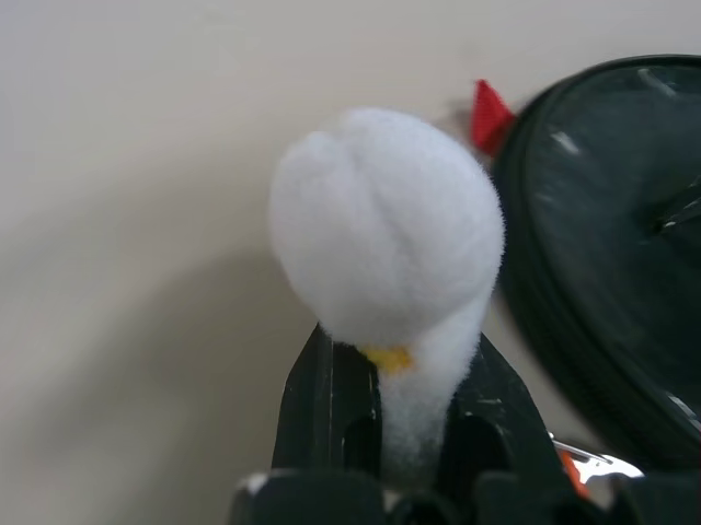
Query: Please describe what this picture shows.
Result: A fluffy white plush object with a small yellow patch is positioned at the black jaws of a gripper, above a pale surface on which a round black zippered case and a small piece of red material can be seen.
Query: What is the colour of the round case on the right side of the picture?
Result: The round case is black.
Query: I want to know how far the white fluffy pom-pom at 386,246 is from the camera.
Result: 5.6 cm
